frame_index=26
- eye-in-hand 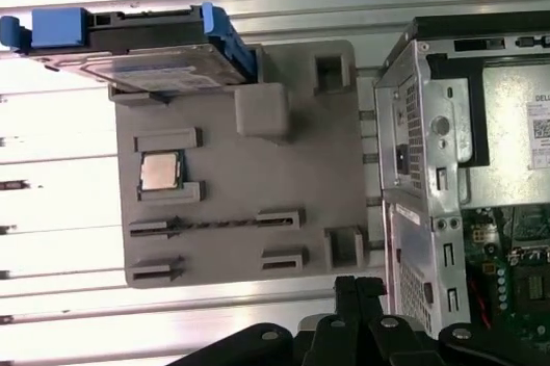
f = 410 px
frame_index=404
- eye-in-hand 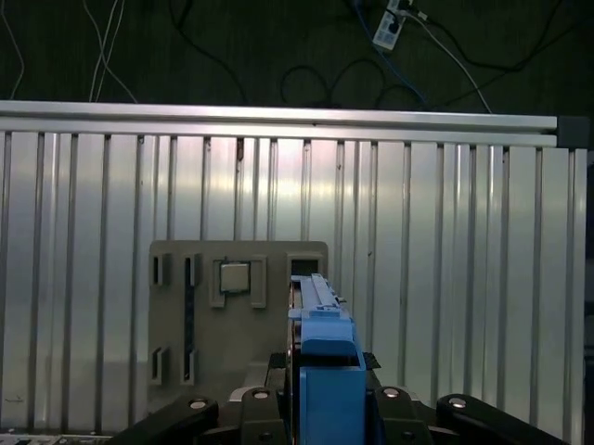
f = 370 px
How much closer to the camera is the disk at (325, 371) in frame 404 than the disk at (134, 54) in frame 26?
10.3 cm
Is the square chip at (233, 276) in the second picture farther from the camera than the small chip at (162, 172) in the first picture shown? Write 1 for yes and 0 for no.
1
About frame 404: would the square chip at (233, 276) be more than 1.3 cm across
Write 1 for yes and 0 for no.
1
